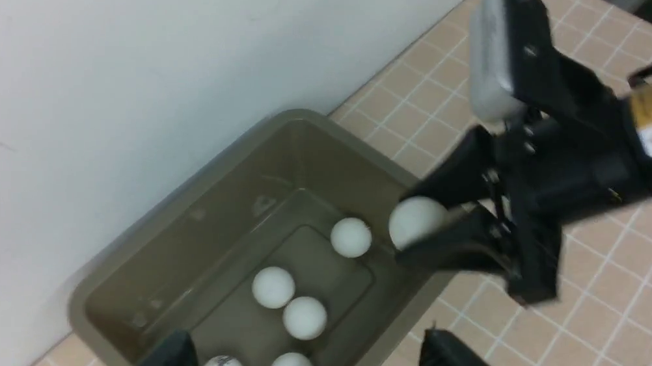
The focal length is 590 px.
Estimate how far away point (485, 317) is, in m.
0.56
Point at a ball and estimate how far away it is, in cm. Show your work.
Position in the image: (351, 238)
Endpoints: (330, 237), (371, 237)
Apparent size = 371 − 330 = 41 px
Physical size ≈ 4.0 cm
Depth = focal length × physical size ÷ apparent size = 590 × 4.0 ÷ 41 = 57.6 cm
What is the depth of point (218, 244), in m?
0.58
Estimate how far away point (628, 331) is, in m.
0.55
